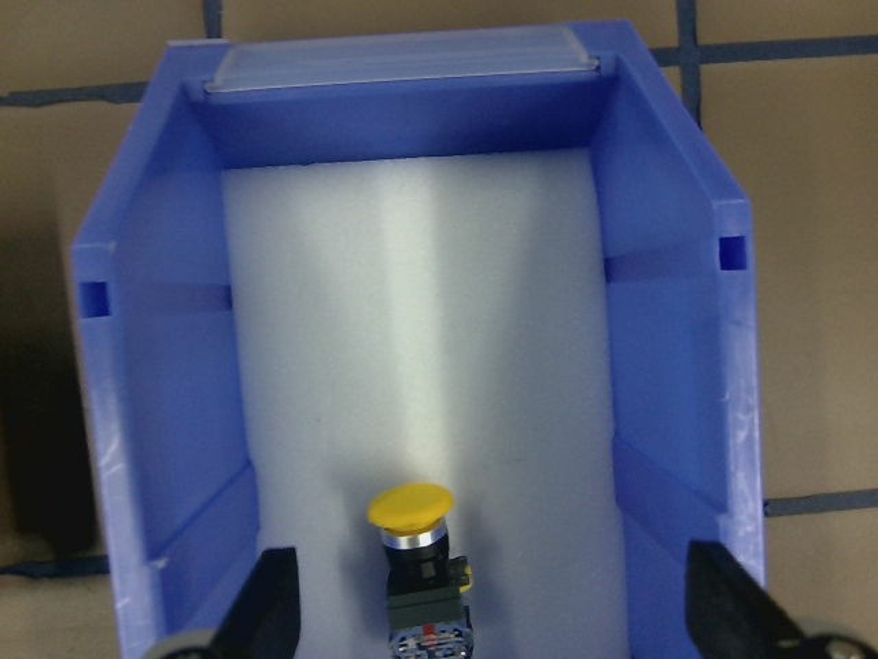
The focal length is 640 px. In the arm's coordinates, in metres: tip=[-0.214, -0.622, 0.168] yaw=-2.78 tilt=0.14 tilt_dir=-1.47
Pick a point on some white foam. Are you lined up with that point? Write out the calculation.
White foam: at (421, 315)
Where the gripper would land: (458, 458)
Error right in the image ~ -0.015 m
Error up in the image ~ 0.069 m
Image right, in the arm's axes = (cos(yaw), sin(yaw)) = (cos(-2.78), sin(-2.78)) = (-0.935, -0.354)
Image up, in the arm's axes = (-sin(yaw), cos(yaw)) = (0.354, -0.935)
Move = error right * image right + error up * image up = -0.015 * (-0.935, -0.354) + 0.069 * (0.354, -0.935) = (0.038, -0.059) m
New position = tip + move = (-0.214, -0.622) + (0.038, -0.059) = (-0.176, -0.681) m
Distance to move = sqrt(0.038**2 + (-0.059)**2) = 0.070 m
Lined up (within 0.02 m)? 0.070 >= 0.02, so no
